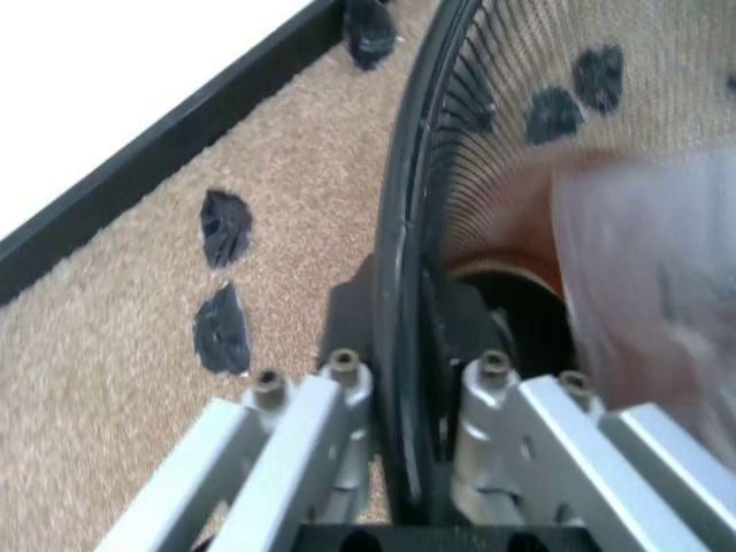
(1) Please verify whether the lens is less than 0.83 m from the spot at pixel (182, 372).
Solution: Yes
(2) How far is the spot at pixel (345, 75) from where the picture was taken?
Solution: It's roughly 0.39 m from the lens.
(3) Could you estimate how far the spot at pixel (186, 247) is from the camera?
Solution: About 0.36 m.
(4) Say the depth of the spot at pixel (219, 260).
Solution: 0.36 m, roughly.
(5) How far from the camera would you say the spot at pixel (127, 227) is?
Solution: Depth: 0.36 m.
